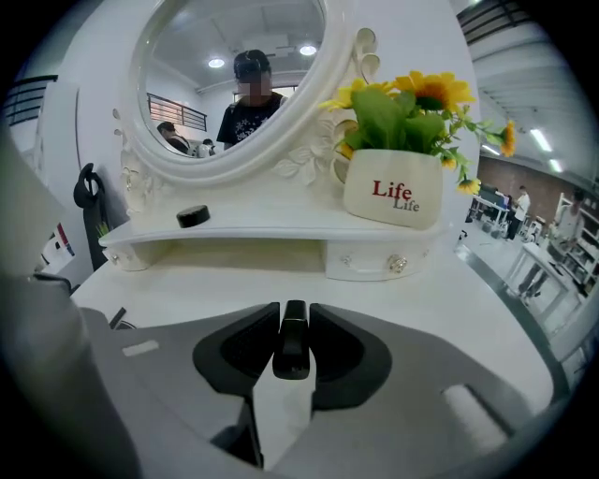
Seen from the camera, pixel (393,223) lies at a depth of 13.5cm.
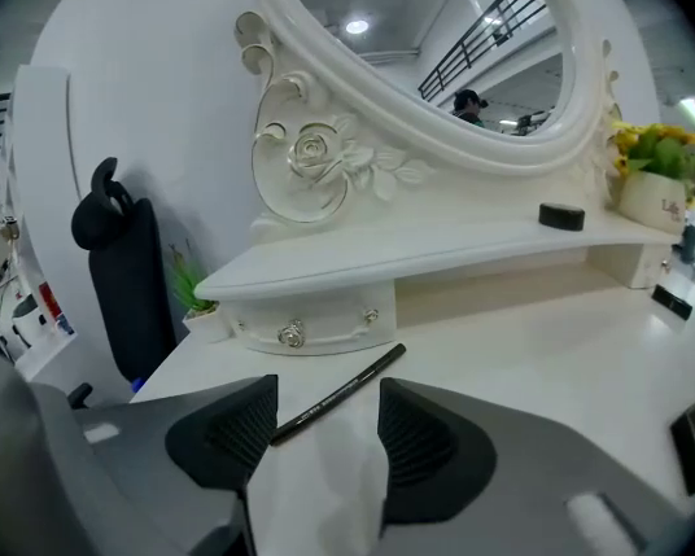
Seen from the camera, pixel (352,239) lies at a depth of 19.9cm.
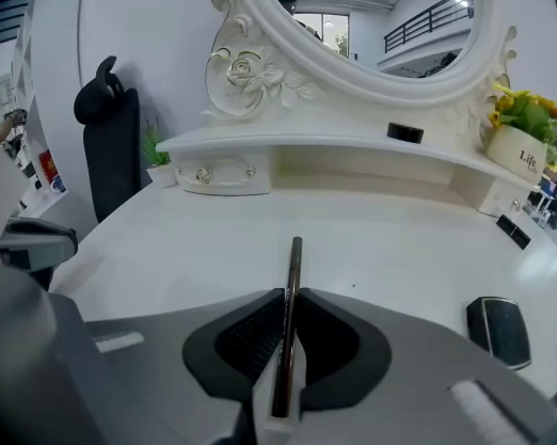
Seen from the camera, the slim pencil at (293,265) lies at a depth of 13.9cm.
